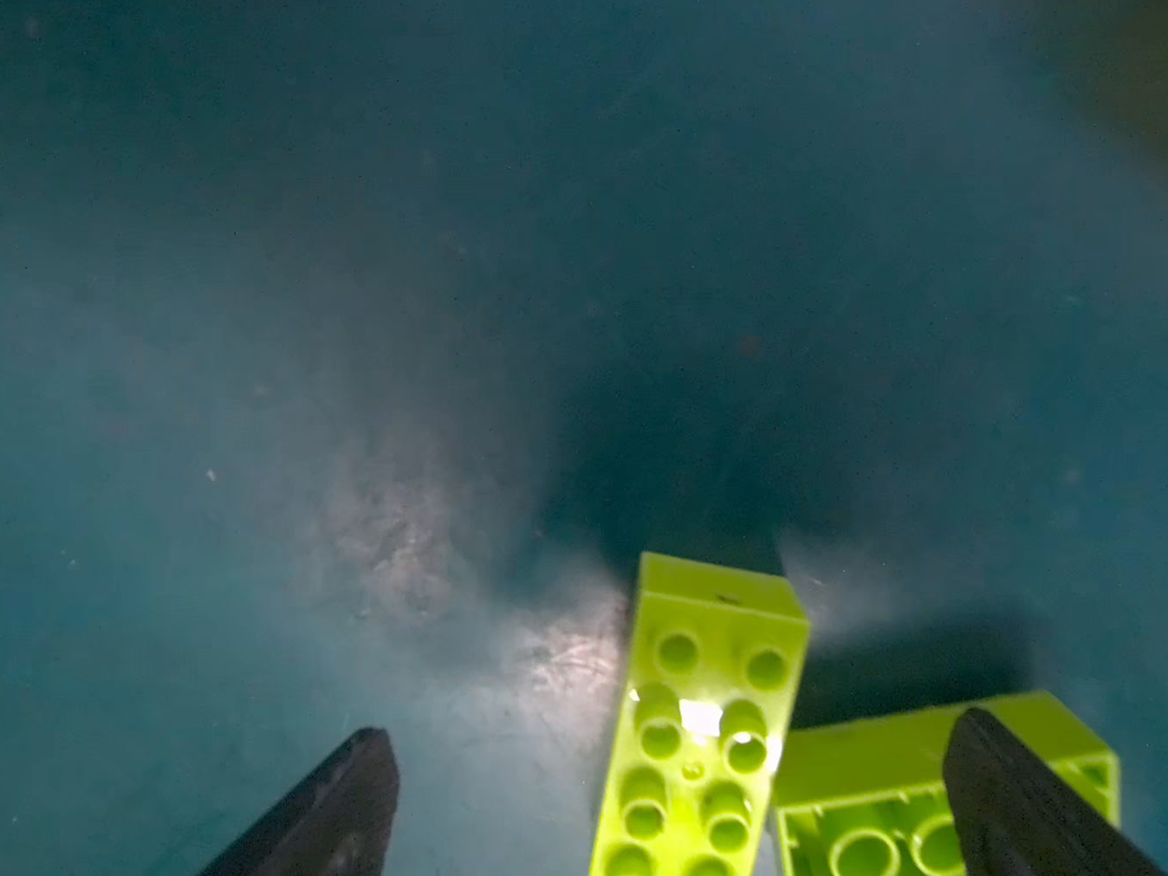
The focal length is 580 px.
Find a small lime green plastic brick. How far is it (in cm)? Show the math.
Position in the image: (718, 646)
Opposite edges: (619, 717), (782, 744)
Size in the image = √((782 - 619)² + (744 - 717)²) = 165 px
Physical size ≈ 3.0 cm
Depth = focal length × physical size / size in the image = 580 × 3.0 / 165 = 10.5 cm
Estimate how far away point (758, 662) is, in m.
0.106
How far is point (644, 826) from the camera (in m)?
0.109
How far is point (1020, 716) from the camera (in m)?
0.123
